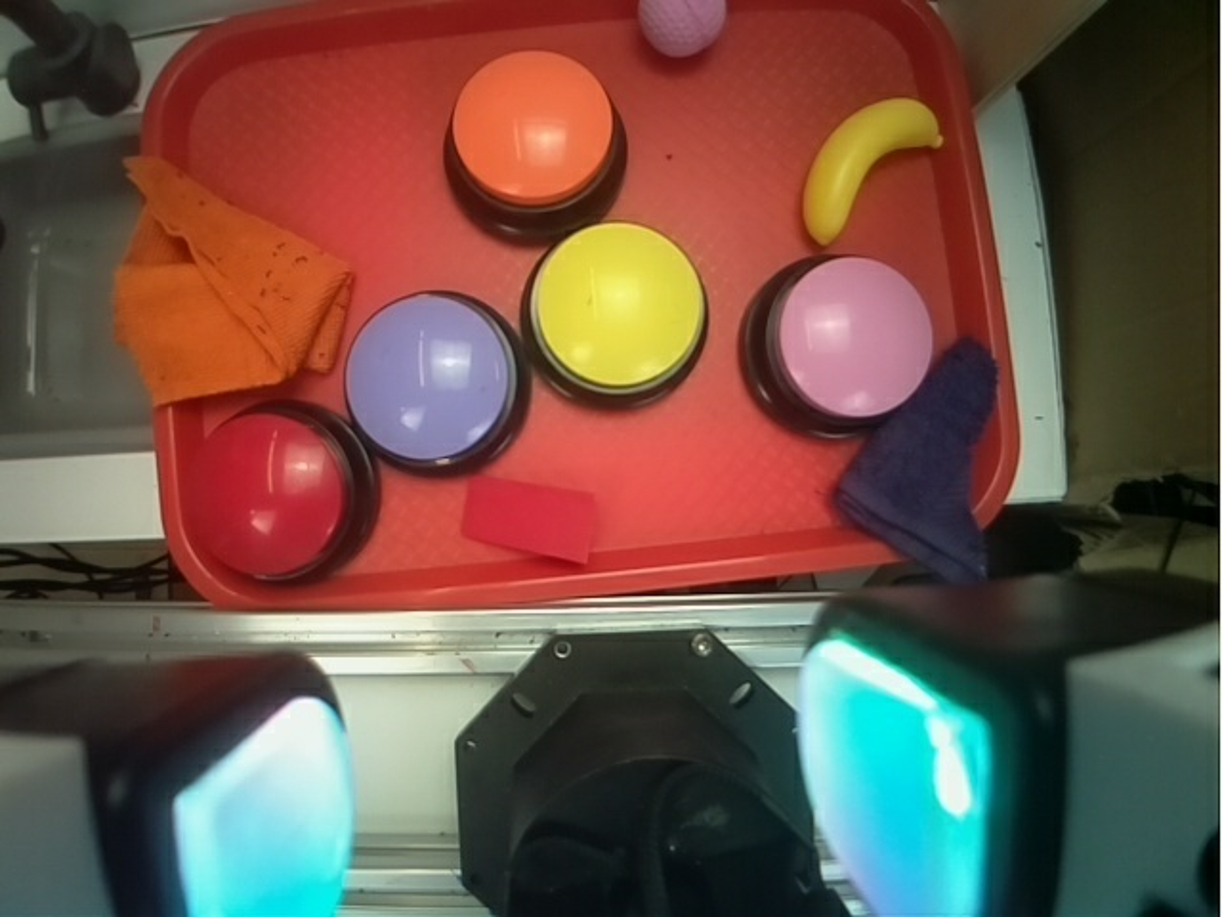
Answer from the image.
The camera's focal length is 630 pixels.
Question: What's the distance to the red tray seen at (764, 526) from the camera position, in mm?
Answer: Looks like 301 mm.

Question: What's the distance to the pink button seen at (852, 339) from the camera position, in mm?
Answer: Looks like 269 mm.

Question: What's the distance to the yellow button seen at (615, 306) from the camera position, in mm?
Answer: Looks like 270 mm.

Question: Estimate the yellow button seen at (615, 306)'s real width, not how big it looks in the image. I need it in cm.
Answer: About 7.9 cm.

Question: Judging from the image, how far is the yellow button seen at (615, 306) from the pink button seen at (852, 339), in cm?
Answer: Approximately 10.3 cm.

